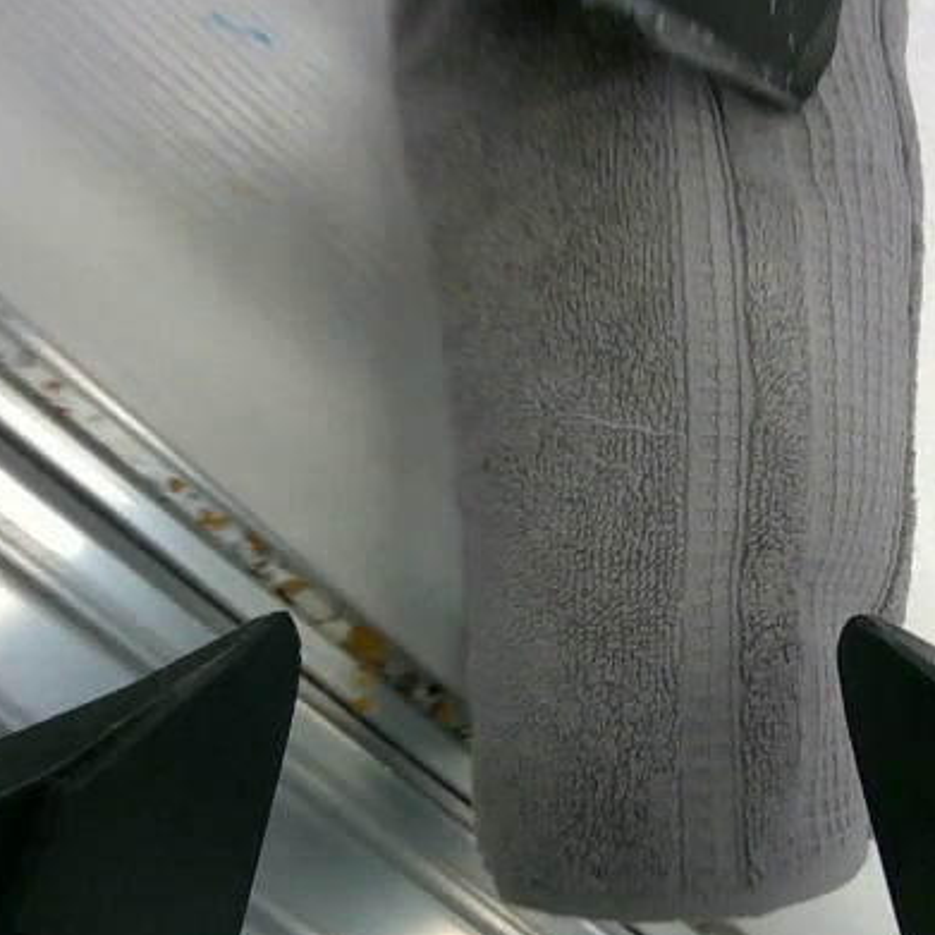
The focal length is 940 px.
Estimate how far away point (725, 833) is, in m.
0.15
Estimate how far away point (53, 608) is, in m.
0.21
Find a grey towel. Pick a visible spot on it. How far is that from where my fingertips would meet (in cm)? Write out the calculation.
Where the fingertips would meet: at (567, 640), depth ≈ 14.9 cm
Grey towel: at (677, 261), depth ≈ 15.2 cm
Ahead = object depth − fingertip depth = 15.2 − 14.9 = 0.3 cm
Right of the fingertips ≈ 1.8 cm
Down from the fingertips ≈ -6.1 cm
Straight-line distance = √(ahead² + right² + down²) = √(0.3² + 1.8² + (-6.1)²) = 6.4 cm
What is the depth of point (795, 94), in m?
0.16
